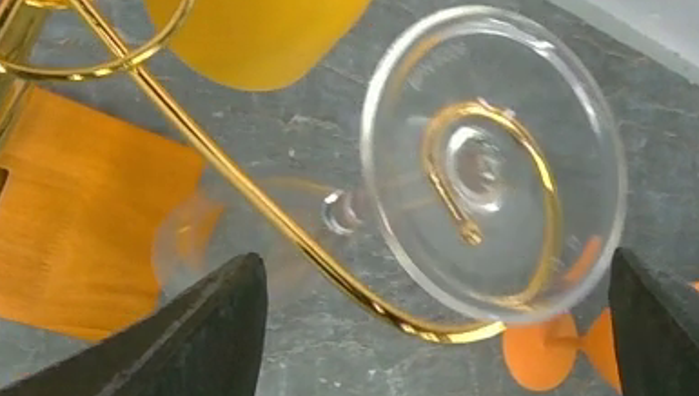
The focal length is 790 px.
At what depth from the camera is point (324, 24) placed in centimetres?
27.4

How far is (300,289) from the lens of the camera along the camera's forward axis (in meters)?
0.516

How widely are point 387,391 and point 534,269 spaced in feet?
1.250

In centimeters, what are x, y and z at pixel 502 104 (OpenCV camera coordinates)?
(3.5, -2.1, 17.6)

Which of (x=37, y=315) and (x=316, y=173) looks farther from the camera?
(x=316, y=173)

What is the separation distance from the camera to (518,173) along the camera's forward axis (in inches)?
6.94

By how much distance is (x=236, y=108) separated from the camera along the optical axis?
0.512 meters

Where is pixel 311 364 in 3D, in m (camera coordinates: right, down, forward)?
(-0.023, 0.106, 0.514)

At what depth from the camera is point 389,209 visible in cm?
15.9

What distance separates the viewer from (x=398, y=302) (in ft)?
1.789

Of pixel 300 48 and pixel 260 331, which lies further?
pixel 300 48

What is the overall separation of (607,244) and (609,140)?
0.025 metres

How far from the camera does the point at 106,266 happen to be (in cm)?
44.8

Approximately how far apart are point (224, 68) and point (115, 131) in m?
0.180

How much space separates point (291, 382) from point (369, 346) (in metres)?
0.059

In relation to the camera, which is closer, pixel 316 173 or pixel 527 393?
pixel 316 173

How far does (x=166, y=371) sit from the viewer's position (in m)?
0.097

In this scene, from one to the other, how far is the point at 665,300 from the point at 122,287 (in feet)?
1.247

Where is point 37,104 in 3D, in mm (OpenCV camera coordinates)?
(-165, -51, 442)

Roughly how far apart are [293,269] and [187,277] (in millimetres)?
74

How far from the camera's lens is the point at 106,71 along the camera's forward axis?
0.164 metres

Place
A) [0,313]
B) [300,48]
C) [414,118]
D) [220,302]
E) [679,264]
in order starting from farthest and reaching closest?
1. [679,264]
2. [0,313]
3. [300,48]
4. [414,118]
5. [220,302]

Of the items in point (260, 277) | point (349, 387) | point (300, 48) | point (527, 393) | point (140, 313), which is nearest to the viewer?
point (260, 277)
